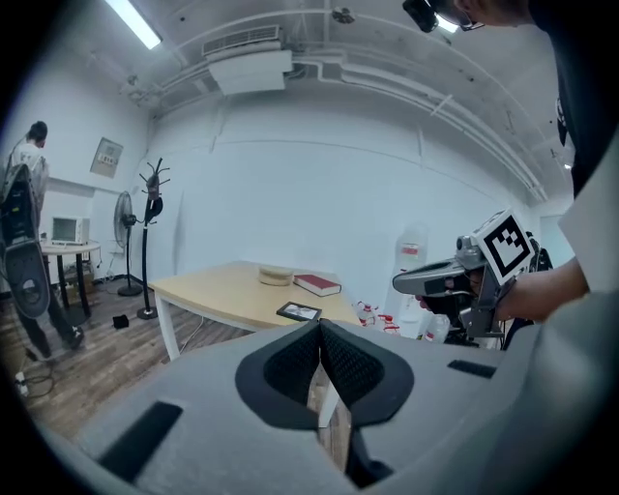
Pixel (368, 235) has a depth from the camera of 1.4m.
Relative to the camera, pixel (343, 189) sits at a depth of 1.4m.
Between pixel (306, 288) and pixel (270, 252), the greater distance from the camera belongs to pixel (270, 252).
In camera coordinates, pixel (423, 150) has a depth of 1.3m.
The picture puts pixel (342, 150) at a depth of 1.4m.
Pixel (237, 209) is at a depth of 1.4m.
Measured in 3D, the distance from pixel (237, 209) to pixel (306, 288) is 1.2m.
